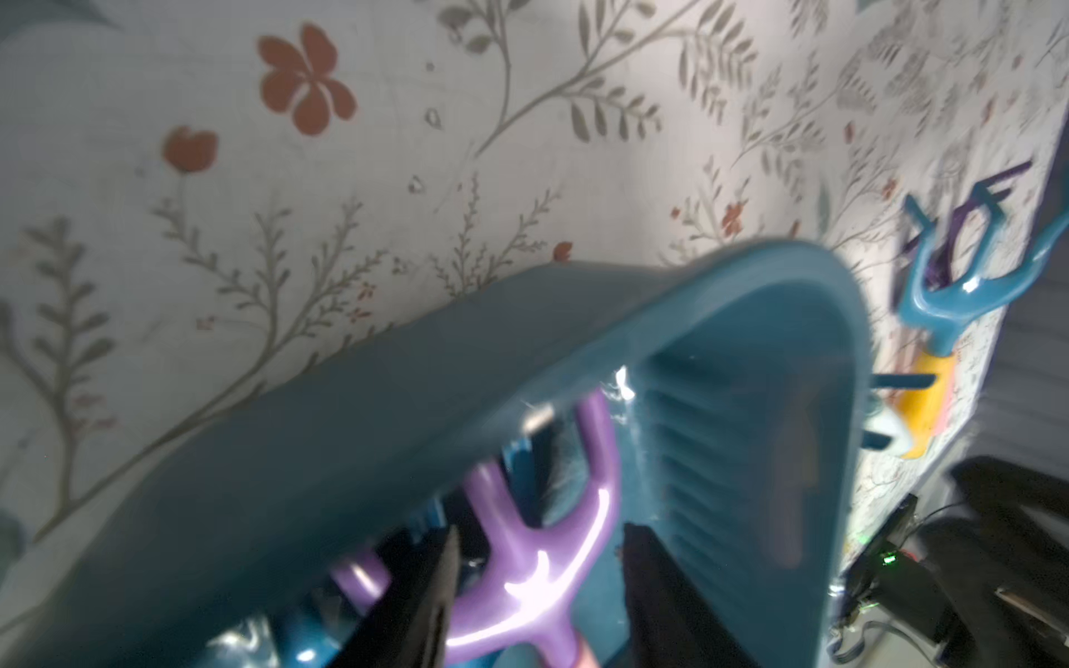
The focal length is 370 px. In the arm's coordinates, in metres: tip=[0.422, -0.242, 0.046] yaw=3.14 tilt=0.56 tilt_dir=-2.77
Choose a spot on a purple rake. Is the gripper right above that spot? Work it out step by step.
Purple rake: at (537, 584)
Going straight down, the gripper lands at: (507, 508)
Offset right in the picture ≈ 0.007 m
Offset up in the picture ≈ -0.026 m
Picture right, in the arm's axes = (cos(yaw), sin(yaw)) = (cos(3.14), sin(3.14)) = (-1.000, 0.002)
Picture up, in the arm's axes = (-sin(yaw), cos(yaw)) = (-0.002, -1.000)
Move = offset right × picture right + offset up × picture up = 0.007 × (-1.000, 0.002) + (-0.026) × (-0.002, -1.000) = (-0.007, 0.026) m
New position = tip + move = (0.422, -0.242) + (-0.007, 0.026) = (0.415, -0.216) m
Distance to move = √((-0.007)² + 0.026²) = 0.027 m
Lined up (within 0.02 m)? 0.027 ≥ 0.02, so no
